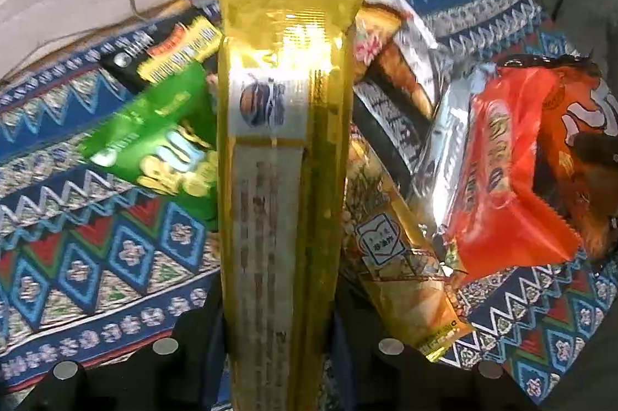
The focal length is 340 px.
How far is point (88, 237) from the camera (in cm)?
18.7
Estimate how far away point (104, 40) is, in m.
0.233
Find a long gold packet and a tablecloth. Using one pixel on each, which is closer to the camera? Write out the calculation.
Long gold packet: pixel (277, 165), depth: about 8.2 cm
Tablecloth: pixel (83, 259), depth: about 18.1 cm
Depths: 8.2 < 18.1
Closer to the camera: long gold packet
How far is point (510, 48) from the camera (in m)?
0.278
